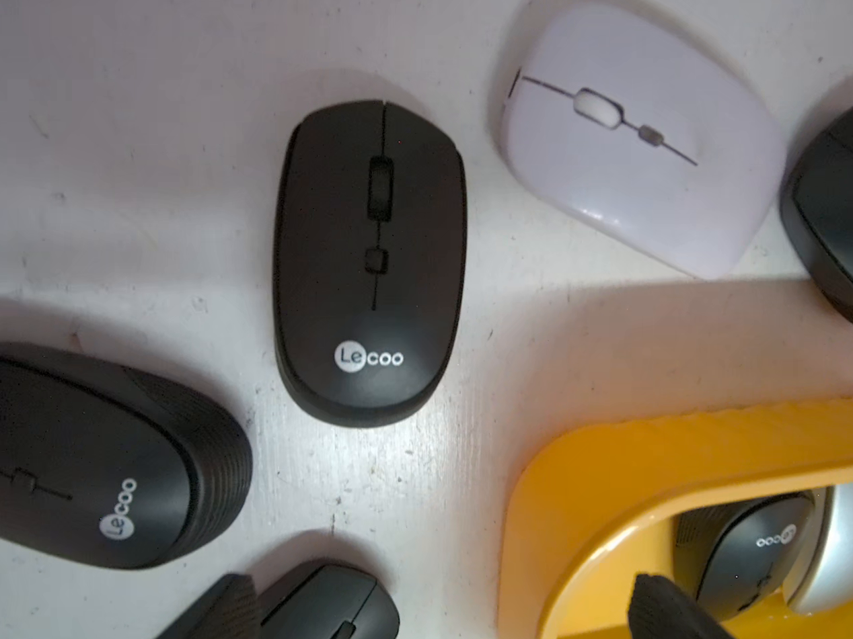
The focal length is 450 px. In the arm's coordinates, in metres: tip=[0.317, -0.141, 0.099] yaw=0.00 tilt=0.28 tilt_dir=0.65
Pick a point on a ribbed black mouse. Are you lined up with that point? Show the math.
Ribbed black mouse: pixel (59, 452)
Going straight down, the gripper lands at: (389, 414)
Gap right in the picture ≈ -0.097 m
Gap up in the picture ≈ 0.012 m (as if seen from straight overhead; perspective puts the point's pixel below the landing spot)
Picture right, in the arm's axes = (cos(yaw), sin(yaw)) = (cos(0.00), sin(0.00)) = (1.000, 0.000)
Picture up, in the arm's axes = (-sin(yaw), cos(yaw)) = (0.000, 1.000)
Move = gap right × picture right + gap up × picture up = -0.097 × (1.000, 0.000) + 0.012 × (0.000, 1.000) = (-0.097, 0.012) m
New position = tip + move = (0.317, -0.141) + (-0.097, 0.012) = (0.220, -0.129) m
Length of the move = √((-0.097)² + 0.012²) = 0.098 m
Lined up (within 0.02 m)? 0.098 ≥ 0.02, so no
